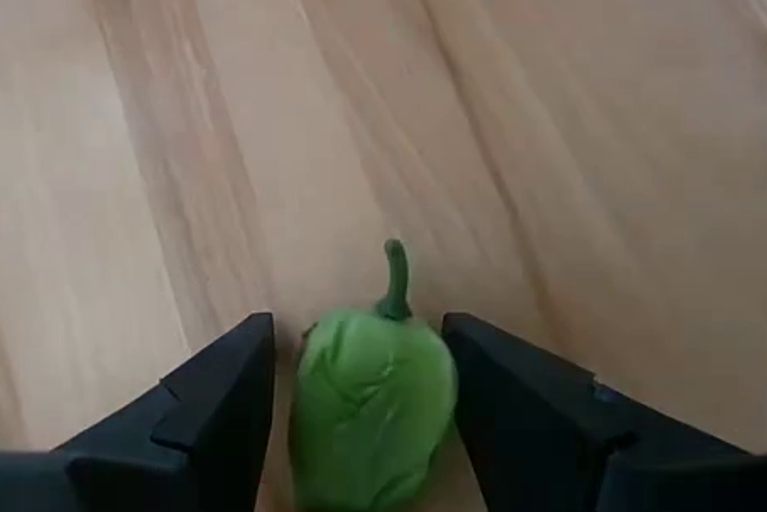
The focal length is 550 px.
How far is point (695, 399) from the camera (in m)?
0.10
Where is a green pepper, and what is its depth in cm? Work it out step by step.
Location: (375, 382)
Edge pixels: (299, 371), (454, 390)
Size in the image = √((454 - 299)² + (390 - 371)²) = 156 px
Physical size ≈ 2.5 cm
Distance from the camera = focal length × physical size / size in the image = 550 × 2.5 / 156 = 8.8 cm
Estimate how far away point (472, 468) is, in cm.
10.2
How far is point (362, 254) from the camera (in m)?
0.11
